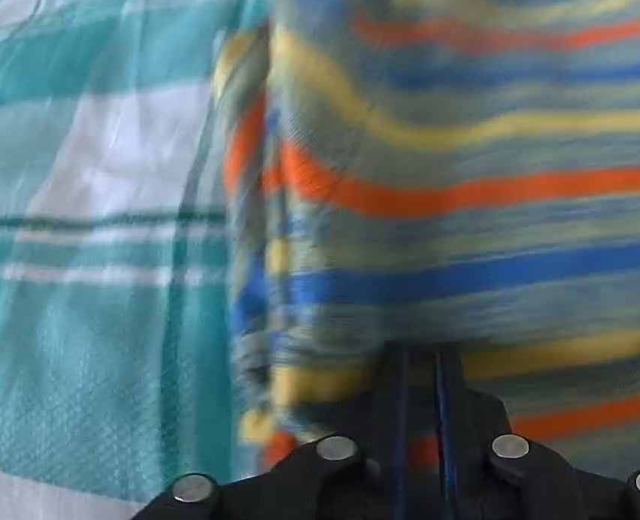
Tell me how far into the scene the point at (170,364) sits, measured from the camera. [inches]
About 5.4 in.

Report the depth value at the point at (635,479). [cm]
Around 5.8 cm.

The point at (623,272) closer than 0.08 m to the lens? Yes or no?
no

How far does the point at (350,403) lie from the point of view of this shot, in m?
The camera is 0.109 m from the point at (350,403).

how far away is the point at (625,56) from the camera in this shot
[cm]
It's roughly 14.6 cm from the lens.

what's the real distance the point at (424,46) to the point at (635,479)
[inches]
Estimated: 6.4 in.

